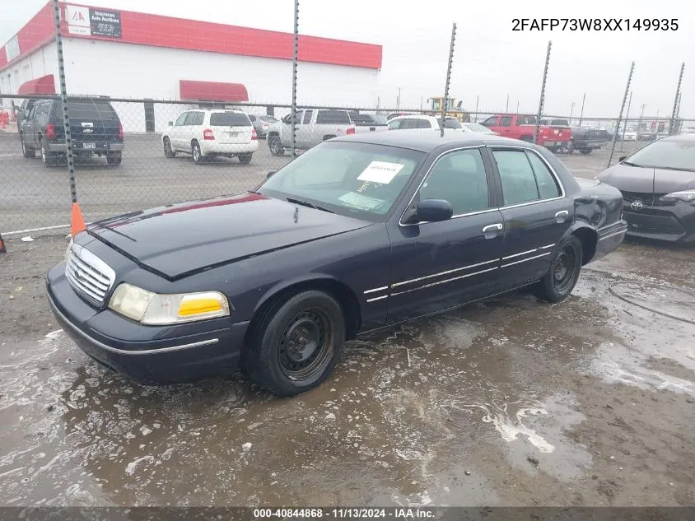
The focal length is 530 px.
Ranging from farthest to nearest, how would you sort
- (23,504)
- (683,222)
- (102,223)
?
(683,222) → (102,223) → (23,504)

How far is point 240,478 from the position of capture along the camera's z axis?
2.60 metres

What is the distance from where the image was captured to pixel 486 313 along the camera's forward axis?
4882 millimetres

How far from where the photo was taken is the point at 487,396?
3.45 meters

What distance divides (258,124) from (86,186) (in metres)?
15.9

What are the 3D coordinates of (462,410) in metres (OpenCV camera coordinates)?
(0.70, 0.92, 3.27)

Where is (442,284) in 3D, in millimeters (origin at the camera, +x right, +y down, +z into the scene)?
(698, 175, 3915)

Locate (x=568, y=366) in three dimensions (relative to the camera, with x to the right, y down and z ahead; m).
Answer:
(1.63, 0.78, 3.92)

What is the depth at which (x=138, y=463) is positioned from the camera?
2.67 metres

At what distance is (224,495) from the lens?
8.17 feet

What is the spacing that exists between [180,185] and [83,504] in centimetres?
964

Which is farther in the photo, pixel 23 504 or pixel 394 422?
pixel 394 422

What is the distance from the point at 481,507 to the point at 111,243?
8.20ft

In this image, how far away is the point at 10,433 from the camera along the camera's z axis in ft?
9.42

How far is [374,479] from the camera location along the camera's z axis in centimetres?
263

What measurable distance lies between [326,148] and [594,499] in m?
3.25

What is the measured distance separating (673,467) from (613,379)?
962 mm

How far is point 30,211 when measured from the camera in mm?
8269

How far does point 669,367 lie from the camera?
3.97 meters

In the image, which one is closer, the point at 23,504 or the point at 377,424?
the point at 23,504

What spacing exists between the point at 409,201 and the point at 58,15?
182 inches

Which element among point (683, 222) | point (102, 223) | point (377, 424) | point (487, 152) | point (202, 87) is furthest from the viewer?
point (202, 87)

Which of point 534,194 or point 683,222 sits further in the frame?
point 683,222
